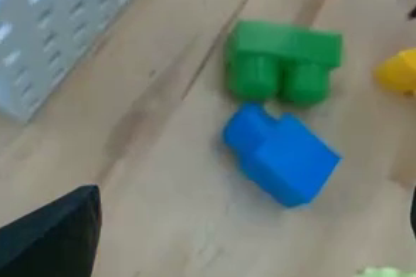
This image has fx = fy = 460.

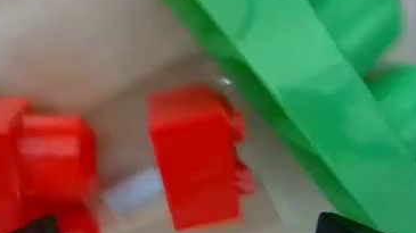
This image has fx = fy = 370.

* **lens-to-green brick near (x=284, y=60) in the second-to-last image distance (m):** 0.258
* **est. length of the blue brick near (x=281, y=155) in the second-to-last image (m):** 0.060
